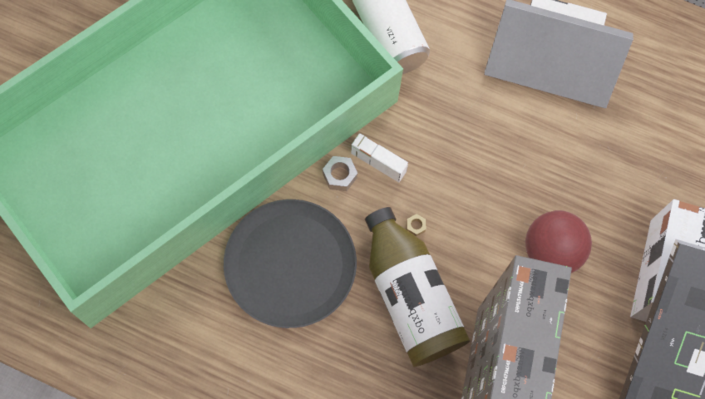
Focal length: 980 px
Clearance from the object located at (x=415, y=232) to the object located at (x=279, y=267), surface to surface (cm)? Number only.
5.9
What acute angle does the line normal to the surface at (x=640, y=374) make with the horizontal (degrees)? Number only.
61
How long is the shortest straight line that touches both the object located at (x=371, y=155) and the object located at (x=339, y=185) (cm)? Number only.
1.0
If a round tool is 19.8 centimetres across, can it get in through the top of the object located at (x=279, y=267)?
no
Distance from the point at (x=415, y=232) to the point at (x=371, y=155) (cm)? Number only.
9.3
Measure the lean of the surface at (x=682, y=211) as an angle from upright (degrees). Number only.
90
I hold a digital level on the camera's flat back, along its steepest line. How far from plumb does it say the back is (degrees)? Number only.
72
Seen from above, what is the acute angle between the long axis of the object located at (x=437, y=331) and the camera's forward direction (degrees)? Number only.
28
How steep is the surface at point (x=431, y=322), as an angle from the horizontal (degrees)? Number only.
4
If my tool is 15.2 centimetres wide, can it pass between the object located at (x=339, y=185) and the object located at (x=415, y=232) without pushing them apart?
no
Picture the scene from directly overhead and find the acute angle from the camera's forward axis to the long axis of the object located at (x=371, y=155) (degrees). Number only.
62
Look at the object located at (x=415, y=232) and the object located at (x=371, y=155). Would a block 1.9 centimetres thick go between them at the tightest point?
yes
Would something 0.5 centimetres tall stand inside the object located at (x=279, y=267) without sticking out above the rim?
yes
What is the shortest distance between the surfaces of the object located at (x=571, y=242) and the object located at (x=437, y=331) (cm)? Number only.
9.3
